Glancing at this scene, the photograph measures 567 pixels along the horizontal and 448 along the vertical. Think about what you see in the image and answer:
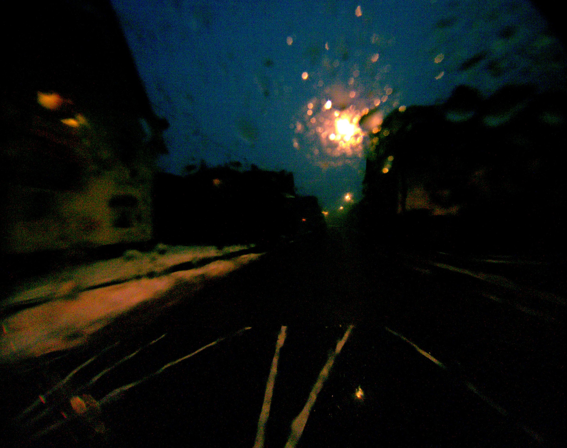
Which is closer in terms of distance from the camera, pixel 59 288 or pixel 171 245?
pixel 59 288

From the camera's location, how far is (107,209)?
24.8 ft

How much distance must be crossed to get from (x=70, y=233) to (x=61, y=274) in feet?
4.08

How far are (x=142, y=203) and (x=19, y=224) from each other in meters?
4.90

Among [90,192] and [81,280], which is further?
[90,192]

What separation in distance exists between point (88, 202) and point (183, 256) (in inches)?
142

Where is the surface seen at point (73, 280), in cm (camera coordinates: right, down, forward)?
(-536, 138, 506)

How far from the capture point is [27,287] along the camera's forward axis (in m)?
4.81

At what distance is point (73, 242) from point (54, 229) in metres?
0.69

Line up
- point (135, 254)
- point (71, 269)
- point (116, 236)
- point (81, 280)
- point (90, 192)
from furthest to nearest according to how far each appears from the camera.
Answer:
point (135, 254) → point (116, 236) → point (90, 192) → point (71, 269) → point (81, 280)

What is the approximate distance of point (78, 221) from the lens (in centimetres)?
641

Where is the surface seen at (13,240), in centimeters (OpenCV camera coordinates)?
(-654, 33, 480)

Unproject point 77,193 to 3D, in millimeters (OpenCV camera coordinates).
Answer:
(-5237, -817, 5045)

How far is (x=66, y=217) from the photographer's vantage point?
19.8 ft

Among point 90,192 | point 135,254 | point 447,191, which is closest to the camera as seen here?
point 90,192

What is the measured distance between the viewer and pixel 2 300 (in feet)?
12.5

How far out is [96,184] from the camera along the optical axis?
277 inches

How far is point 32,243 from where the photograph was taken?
5173mm

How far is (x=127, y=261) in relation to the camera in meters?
7.23

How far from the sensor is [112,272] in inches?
232

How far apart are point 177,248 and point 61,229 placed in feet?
21.7

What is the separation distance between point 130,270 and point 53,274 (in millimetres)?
1939

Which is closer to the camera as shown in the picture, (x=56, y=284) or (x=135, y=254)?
(x=56, y=284)
